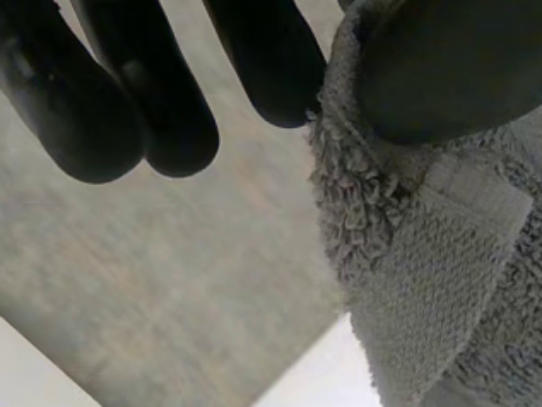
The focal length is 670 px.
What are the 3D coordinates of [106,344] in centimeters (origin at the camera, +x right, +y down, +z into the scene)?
(-16.0, 13.8, 66.4)

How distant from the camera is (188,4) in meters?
0.620

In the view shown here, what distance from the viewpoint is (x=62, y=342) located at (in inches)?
26.06

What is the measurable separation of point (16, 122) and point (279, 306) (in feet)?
1.004

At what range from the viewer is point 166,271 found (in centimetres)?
65.5

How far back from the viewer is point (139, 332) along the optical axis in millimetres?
663

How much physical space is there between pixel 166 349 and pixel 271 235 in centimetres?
15.3

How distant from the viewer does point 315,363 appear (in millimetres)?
625

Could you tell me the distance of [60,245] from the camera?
0.648 meters

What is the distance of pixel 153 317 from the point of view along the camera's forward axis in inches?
26.02

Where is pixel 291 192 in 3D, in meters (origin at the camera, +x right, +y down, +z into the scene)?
(0.020, -0.011, 0.648)

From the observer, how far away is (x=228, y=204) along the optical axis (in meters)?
0.648

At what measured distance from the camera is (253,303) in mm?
662

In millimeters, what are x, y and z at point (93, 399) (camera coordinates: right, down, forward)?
(-174, 193, 669)
